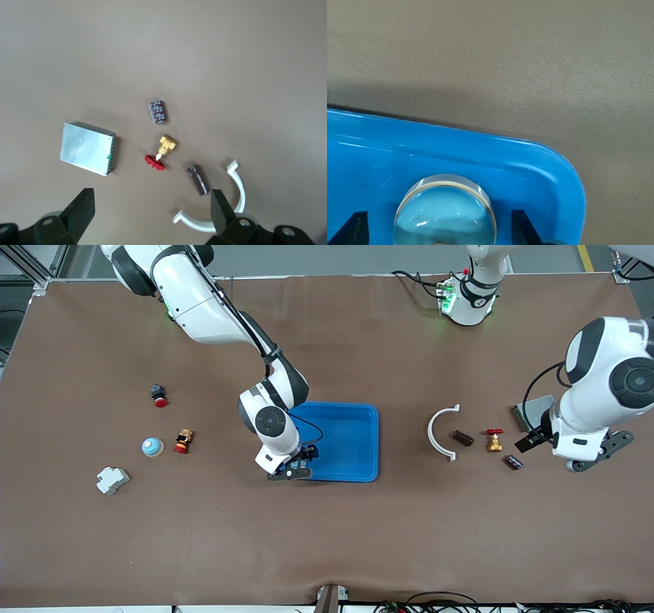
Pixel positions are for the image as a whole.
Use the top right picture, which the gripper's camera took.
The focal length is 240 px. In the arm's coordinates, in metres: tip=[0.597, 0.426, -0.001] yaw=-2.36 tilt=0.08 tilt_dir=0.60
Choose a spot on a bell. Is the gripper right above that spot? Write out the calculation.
Bell: at (441, 242)
Spot straight below the gripper: (439, 214)
Offset right in the image: about 0.007 m
Offset up in the image: about 0.004 m
Image right, in the arm's axes = (cos(yaw), sin(yaw)) = (cos(-2.36), sin(-2.36)) = (-0.710, -0.704)
Image up, in the arm's axes = (-sin(yaw), cos(yaw)) = (0.704, -0.710)
Move = offset right * image right + offset up * image up = 0.007 * (-0.710, -0.704) + 0.004 * (0.704, -0.710) = (-0.002, -0.008) m
Goal = tip + move = (0.597, 0.426) + (-0.002, -0.008) = (0.595, 0.418) m
Length of the move = sqrt((-0.002)^2 + (-0.008)^2) = 0.008 m
Lined up (within 0.02 m)? 0.008 < 0.02, so yes
